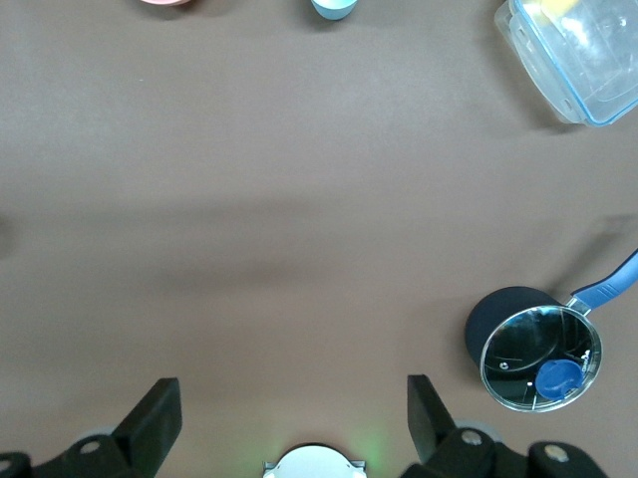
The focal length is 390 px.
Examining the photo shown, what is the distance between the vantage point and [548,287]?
606 millimetres

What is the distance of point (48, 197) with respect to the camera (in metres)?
0.588

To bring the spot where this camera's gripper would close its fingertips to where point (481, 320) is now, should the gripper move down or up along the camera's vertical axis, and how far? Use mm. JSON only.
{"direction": "down", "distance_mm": 61}

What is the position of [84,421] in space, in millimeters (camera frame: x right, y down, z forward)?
(-434, 332, 698)

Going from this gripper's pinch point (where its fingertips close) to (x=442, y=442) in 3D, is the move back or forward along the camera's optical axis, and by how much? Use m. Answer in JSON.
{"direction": "back", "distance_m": 0.055}

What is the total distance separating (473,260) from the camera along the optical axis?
59.8cm

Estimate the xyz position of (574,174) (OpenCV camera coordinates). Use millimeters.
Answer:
(370, -96, 559)

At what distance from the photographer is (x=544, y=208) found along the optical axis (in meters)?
0.574

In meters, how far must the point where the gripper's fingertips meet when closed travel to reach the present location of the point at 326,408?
0.565

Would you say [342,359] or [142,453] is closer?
[142,453]

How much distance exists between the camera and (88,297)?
0.631 meters

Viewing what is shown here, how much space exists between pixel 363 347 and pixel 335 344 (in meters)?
0.047

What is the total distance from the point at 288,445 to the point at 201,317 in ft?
0.954

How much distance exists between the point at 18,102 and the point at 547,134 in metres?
0.762

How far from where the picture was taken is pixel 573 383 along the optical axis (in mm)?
513

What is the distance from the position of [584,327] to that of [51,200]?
2.644 feet

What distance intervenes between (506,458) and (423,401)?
29mm

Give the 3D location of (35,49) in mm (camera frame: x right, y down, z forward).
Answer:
(-398, -267, 533)

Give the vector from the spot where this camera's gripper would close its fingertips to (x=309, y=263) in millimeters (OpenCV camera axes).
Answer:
(-8, -24, 442)

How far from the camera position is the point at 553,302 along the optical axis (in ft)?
1.873

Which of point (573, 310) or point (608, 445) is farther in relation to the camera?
point (608, 445)

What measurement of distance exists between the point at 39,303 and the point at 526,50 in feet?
2.704

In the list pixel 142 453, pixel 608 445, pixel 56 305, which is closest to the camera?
pixel 142 453

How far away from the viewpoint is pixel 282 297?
622 mm

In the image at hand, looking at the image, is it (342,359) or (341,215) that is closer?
(341,215)

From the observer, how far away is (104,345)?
655 millimetres

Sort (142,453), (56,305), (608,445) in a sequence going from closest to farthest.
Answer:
(142,453) → (56,305) → (608,445)
